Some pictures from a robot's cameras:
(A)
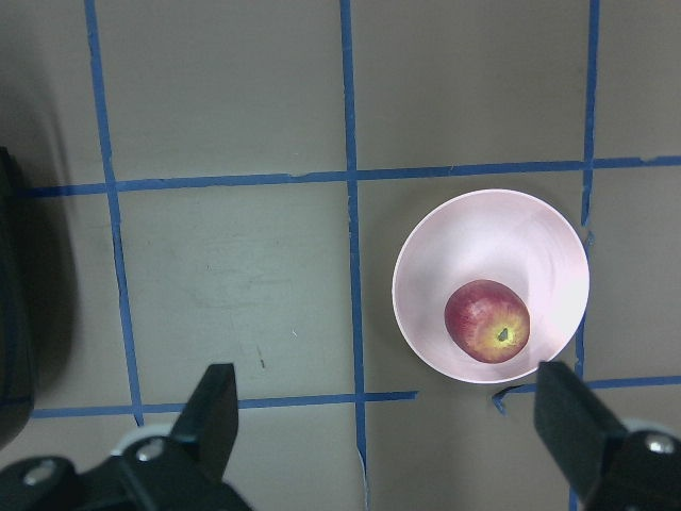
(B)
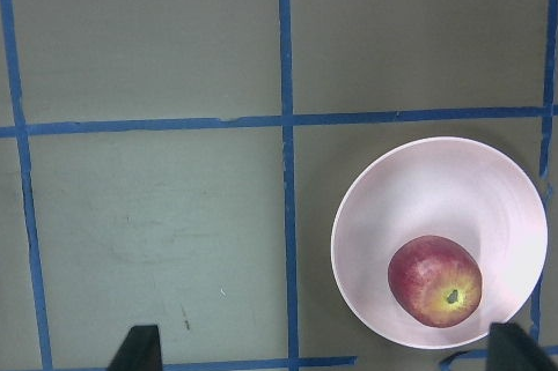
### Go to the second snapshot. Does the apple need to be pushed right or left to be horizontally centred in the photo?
Left

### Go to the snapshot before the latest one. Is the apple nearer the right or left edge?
Right

